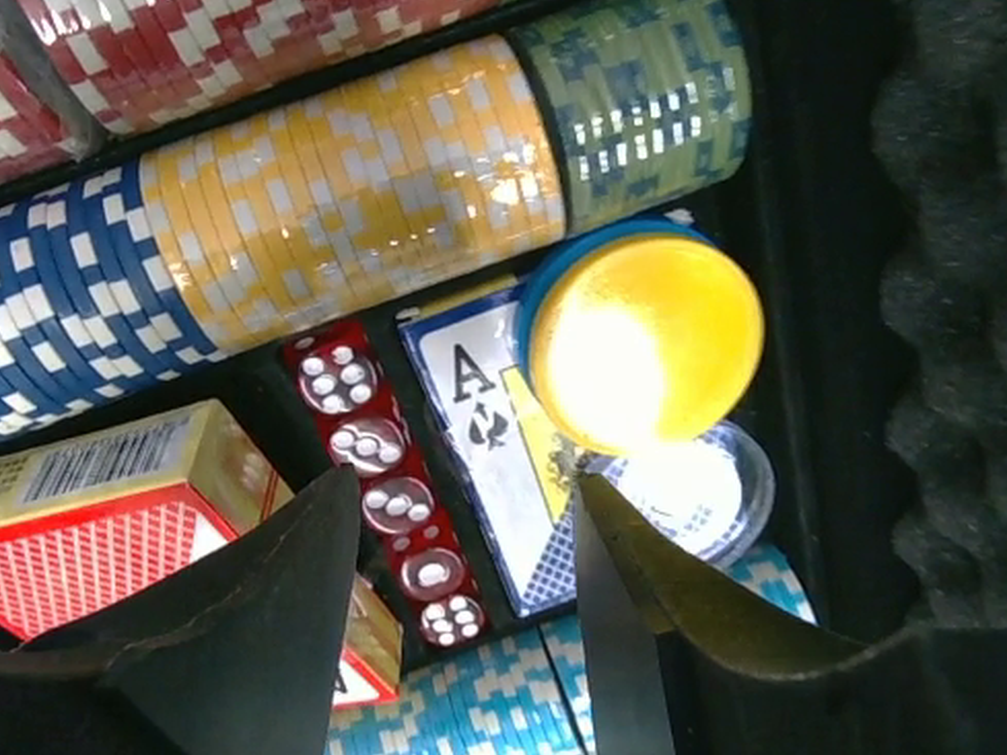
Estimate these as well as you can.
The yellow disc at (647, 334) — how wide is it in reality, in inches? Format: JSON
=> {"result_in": 2}
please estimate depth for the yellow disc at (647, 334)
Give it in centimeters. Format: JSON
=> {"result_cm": 17}
